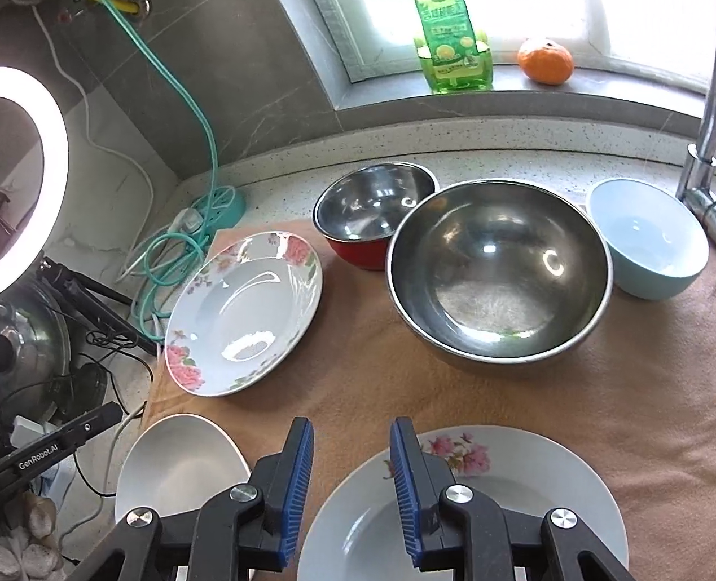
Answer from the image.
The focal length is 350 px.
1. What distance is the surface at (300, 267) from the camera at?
Depth: 32.0 cm.
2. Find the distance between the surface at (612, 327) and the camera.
The camera is 21.1 cm from the surface at (612, 327).
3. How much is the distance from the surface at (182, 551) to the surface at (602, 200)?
Approximately 32.0 cm.
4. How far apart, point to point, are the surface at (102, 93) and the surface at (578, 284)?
Somewhere around 71.8 cm.
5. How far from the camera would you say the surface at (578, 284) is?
19.2 cm.
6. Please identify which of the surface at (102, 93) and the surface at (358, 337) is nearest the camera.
Should be the surface at (358, 337).
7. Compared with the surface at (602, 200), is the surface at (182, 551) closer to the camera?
yes
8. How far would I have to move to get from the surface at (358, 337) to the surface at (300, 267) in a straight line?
Roughly 9.0 cm.
